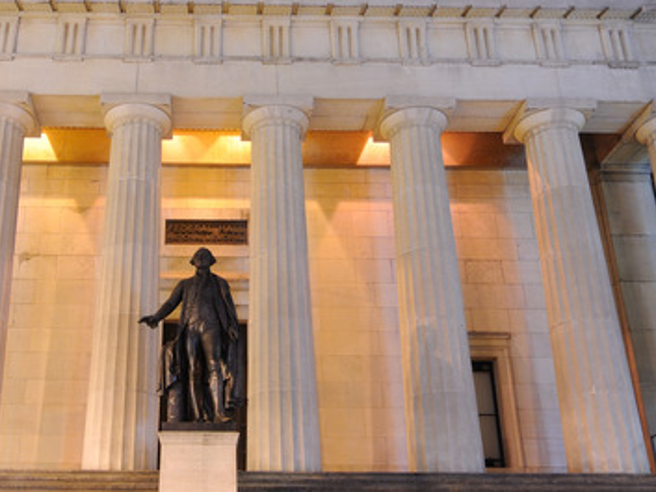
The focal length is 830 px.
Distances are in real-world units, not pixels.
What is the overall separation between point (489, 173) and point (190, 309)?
15884 mm

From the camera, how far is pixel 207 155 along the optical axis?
24120 mm

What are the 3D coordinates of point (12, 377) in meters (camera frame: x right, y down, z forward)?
(-8.50, 3.56, 21.28)

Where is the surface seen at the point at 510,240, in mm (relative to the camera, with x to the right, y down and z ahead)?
(5232, -148, 25347)

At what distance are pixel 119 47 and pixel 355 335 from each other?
1008 centimetres

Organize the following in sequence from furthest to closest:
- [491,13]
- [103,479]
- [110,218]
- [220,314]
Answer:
1. [491,13]
2. [110,218]
3. [103,479]
4. [220,314]

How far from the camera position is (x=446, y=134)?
24462 millimetres

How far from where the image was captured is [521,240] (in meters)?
25.4

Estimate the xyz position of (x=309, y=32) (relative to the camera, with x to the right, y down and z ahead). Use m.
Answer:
(-0.52, -5.41, 21.25)

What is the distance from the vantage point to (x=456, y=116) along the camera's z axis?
21675 mm

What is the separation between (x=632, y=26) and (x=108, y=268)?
1467 centimetres

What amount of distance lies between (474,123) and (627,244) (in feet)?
19.5

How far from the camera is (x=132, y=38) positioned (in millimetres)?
20329

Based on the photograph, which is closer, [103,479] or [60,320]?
[103,479]

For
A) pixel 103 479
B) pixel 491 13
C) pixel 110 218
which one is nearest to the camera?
pixel 103 479

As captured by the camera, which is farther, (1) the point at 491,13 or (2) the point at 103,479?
(1) the point at 491,13

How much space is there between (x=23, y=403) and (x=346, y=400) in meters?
8.74

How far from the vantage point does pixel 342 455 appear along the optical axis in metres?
22.2

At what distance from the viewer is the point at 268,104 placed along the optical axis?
20.1 meters

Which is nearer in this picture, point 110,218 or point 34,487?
point 34,487

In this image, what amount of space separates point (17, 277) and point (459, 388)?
12415 millimetres

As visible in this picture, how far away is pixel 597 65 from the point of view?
2196cm

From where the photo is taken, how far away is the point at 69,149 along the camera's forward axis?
23427 millimetres
